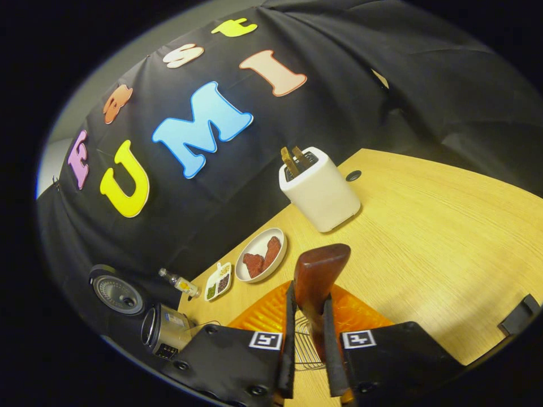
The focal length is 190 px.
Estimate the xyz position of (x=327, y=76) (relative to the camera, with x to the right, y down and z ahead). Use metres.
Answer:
(0.200, -0.624, 0.562)

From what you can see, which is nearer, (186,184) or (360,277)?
(360,277)

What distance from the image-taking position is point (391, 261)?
0.231 m

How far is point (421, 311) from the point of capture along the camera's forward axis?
129 mm

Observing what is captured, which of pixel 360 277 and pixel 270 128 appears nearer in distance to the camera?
pixel 360 277

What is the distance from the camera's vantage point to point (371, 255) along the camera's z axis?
0.897 ft

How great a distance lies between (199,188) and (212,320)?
542 millimetres

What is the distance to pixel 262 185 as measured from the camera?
71.1cm

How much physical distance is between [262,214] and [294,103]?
529mm

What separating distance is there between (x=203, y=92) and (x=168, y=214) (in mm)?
588

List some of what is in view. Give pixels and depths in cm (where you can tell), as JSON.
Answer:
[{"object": "light wooden table", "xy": [452, 237], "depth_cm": 16.7}, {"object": "white chopstick holder", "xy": [320, 189], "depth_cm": 36.0}, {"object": "open rice cooker", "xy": [164, 338]}, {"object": "plate", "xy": [261, 262], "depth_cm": 49.4}, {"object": "small divided dish", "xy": [218, 281], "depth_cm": 58.4}]

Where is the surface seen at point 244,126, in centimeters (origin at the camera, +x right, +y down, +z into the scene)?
(-11.5, -33.1, 63.2)

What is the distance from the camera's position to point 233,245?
779mm

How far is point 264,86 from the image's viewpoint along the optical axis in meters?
0.583

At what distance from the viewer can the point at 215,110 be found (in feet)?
1.971

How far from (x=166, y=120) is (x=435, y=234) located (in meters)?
0.931

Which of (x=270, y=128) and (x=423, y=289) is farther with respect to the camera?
(x=270, y=128)

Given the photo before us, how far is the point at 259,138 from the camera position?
65.3cm
